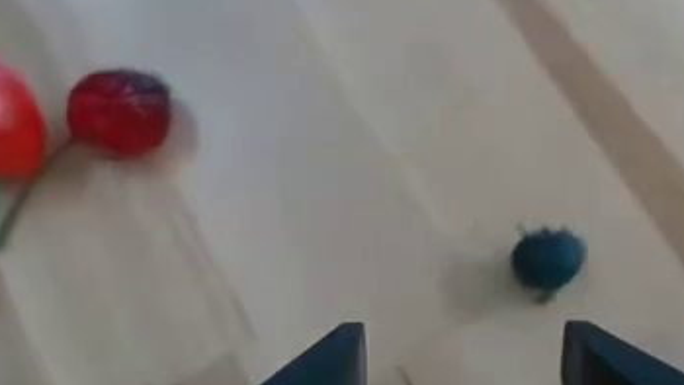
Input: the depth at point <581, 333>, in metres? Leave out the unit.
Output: 0.096
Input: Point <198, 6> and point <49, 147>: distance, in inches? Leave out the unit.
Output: 1.9
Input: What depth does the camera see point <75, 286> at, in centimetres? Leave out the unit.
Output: 14.8
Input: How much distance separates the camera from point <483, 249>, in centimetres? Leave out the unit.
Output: 14.0
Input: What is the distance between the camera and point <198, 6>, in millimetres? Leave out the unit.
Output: 167
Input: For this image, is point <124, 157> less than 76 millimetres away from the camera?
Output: no
